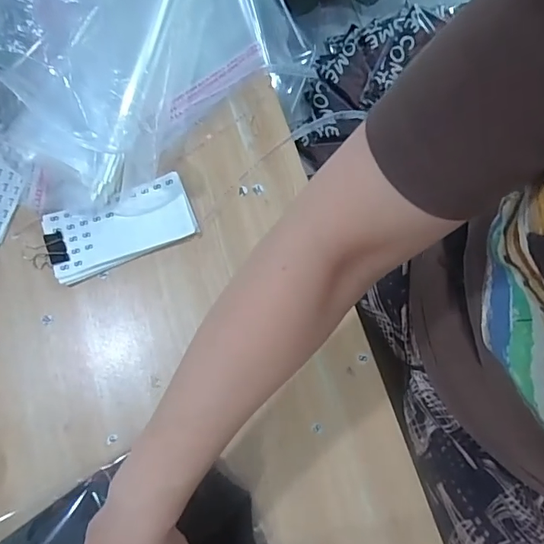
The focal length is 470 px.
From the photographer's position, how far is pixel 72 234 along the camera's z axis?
0.461m

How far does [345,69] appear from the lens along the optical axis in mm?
1301

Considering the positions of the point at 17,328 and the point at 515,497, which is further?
the point at 17,328

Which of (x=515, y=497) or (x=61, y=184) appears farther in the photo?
(x=61, y=184)

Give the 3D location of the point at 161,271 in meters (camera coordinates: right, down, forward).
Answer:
(-0.108, 0.000, 0.456)

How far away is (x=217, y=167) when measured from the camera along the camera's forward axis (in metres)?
0.477

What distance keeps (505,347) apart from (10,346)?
42.4cm

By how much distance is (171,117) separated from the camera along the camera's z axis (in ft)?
1.628

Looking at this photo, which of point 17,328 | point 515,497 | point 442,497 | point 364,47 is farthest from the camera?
point 364,47

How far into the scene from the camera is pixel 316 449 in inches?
16.32

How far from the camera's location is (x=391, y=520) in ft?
1.310

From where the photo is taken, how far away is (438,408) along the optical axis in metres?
0.400

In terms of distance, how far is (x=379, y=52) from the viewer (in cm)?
128.6

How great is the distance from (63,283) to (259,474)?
25.5 centimetres

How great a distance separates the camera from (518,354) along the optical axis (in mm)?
285

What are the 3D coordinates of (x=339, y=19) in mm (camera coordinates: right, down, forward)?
(195, -731, 1356)

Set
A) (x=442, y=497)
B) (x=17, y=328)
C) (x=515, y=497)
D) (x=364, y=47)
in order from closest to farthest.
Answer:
1. (x=515, y=497)
2. (x=442, y=497)
3. (x=17, y=328)
4. (x=364, y=47)

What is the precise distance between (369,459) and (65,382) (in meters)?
0.285

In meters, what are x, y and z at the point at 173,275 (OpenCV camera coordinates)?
(-0.096, 0.003, 0.455)

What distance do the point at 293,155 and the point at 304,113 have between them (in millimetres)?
911

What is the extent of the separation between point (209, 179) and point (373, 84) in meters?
0.964

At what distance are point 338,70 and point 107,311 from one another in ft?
3.590

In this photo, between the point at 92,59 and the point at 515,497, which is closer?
the point at 515,497
